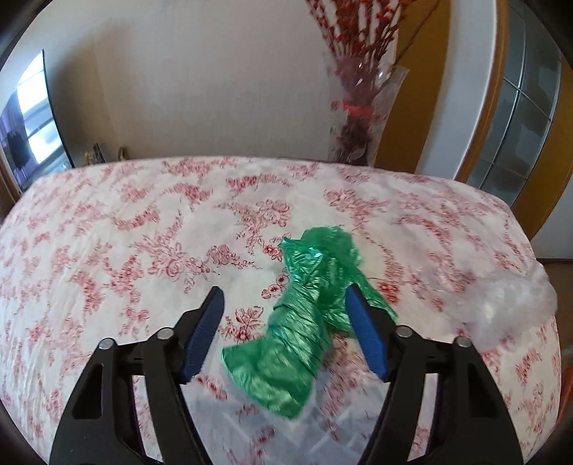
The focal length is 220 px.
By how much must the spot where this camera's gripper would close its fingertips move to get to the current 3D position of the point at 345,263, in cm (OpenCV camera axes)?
(4.0, -1.4, 1.4)

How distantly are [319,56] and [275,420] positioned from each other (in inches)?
28.14

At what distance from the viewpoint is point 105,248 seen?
171mm

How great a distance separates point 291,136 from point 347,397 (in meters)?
0.707

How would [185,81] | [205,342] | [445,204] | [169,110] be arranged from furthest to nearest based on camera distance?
[169,110], [185,81], [445,204], [205,342]

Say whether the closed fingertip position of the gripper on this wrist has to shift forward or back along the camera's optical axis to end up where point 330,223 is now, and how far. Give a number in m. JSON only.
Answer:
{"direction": "forward", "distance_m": 0.066}

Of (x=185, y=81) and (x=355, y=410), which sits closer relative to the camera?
(x=355, y=410)

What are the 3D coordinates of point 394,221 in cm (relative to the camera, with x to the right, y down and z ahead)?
(10.7, -1.2, 20.0)

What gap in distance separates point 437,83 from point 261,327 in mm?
753

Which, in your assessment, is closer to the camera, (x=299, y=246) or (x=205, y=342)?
(x=205, y=342)

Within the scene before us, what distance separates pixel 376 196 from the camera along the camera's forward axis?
8.87 inches

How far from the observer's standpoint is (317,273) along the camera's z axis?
0.134m

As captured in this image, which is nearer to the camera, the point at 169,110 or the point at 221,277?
the point at 221,277

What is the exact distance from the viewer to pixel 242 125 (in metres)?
0.661

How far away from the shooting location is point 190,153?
75.8 cm

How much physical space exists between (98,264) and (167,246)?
83 mm

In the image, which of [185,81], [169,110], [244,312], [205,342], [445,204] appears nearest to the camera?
[205,342]

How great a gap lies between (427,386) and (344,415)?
0.061m

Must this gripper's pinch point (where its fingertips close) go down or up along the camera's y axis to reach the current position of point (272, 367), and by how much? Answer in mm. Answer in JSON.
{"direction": "down", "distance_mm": 29}

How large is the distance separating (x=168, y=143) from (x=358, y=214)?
81.2 cm

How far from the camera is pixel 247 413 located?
0.311 ft

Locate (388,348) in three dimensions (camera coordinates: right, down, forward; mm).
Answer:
(38, 43, 67)

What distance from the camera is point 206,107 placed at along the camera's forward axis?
61.5cm

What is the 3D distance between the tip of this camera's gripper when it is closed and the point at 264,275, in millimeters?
33

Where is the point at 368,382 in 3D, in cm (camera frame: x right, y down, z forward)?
(5.1, 9.3, 10.7)

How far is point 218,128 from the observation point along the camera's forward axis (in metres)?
0.675

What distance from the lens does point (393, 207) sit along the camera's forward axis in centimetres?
21.4
